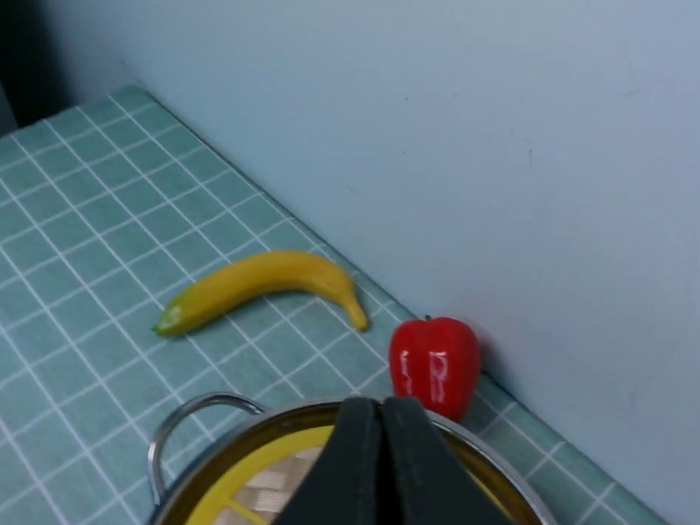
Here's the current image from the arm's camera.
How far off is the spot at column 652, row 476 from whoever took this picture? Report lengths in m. 0.485 m
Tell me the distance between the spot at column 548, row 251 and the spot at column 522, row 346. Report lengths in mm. 104 mm
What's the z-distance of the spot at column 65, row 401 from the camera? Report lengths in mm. 563 mm
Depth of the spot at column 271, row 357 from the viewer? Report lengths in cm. 60.5 cm
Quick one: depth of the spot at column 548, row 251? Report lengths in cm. 43.2 cm
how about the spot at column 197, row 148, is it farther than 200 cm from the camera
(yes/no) no
